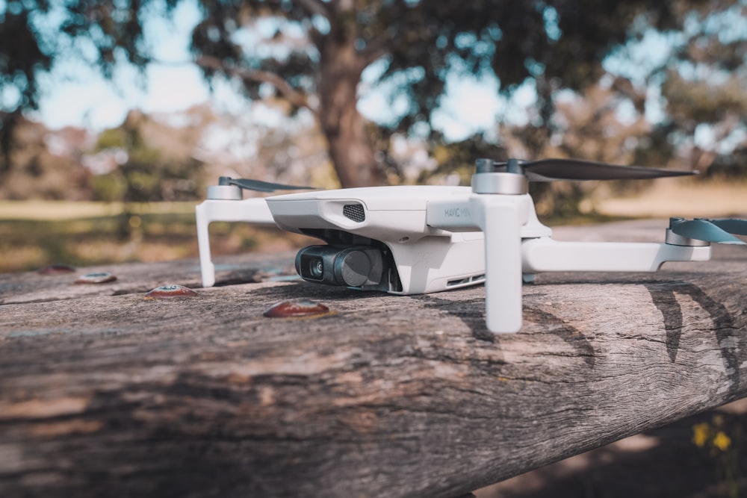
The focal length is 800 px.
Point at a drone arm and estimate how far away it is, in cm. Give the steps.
Location: (603, 256)
Endpoints: (523, 256), (710, 254)
Span in the image = √((710 - 523)² + (256 - 254)²) = 187 px
Real span ≈ 8.2 cm
Depth = focal length · real span / span in the image = 800 · 8.2 / 187 = 35.1 cm
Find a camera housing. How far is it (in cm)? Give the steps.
Location: (343, 266)
Endpoints: (296, 260), (388, 271)
Span in the image = √((388 - 296)² + (271 - 260)²) = 93 px
Real span ≈ 4.2 cm
Depth = focal length · real span / span in the image = 800 · 4.2 / 93 = 36.1 cm
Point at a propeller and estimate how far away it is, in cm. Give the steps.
Location: (576, 169)
Endpoints: (477, 166), (694, 174)
Span in the image = √((694 - 477)² + (174 - 166)²) = 217 px
Real span ≈ 8.3 cm
Depth = focal length · real span / span in the image = 800 · 8.3 / 217 = 30.6 cm
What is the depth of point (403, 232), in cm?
34.9
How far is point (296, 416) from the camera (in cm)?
27.8
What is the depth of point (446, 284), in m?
0.389
